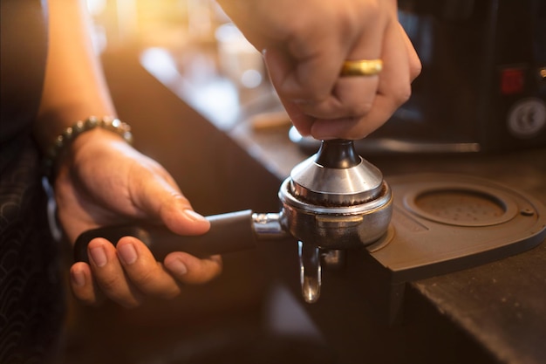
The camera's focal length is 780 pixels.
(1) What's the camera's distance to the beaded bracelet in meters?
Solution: 0.624 m
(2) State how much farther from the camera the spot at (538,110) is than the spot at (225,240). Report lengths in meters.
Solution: 0.098 m
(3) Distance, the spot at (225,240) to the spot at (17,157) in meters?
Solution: 0.202 m
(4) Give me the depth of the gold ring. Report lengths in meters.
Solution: 0.385 m
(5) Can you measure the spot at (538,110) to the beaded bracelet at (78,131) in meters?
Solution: 0.360 m
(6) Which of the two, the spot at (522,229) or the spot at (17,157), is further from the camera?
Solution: the spot at (17,157)
